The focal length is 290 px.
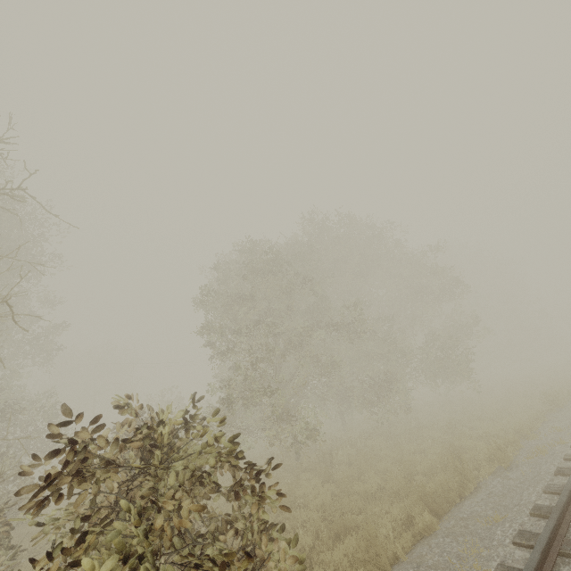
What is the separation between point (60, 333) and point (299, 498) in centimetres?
2086

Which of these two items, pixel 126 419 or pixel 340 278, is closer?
pixel 126 419

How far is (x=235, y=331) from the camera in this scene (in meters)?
12.2

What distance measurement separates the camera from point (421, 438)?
12.5 metres

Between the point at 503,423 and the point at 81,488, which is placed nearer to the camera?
the point at 81,488

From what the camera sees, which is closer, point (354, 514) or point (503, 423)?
point (354, 514)

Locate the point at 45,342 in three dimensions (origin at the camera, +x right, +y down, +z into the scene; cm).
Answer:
(-1801, 424, 2139)

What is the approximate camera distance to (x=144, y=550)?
2.54 meters

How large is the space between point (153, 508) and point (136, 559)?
925 mm

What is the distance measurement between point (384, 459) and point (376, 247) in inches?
514

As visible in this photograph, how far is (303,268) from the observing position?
15.4 metres

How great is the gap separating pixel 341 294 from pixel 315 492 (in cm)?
1308

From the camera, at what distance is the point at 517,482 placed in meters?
6.47

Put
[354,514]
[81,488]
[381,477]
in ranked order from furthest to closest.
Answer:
[381,477] > [354,514] > [81,488]

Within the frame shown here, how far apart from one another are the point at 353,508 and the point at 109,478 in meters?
6.50

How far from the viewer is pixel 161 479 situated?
3.57 meters

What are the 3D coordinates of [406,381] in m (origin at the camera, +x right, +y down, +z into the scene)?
(7.95, 6.31, 18.78)

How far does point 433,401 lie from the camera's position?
2228 cm

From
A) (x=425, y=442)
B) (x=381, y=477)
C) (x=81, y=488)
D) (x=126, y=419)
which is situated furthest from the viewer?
(x=425, y=442)

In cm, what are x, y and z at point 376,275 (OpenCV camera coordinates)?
(765, -87, 2412)

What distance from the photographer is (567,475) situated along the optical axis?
5.92 metres
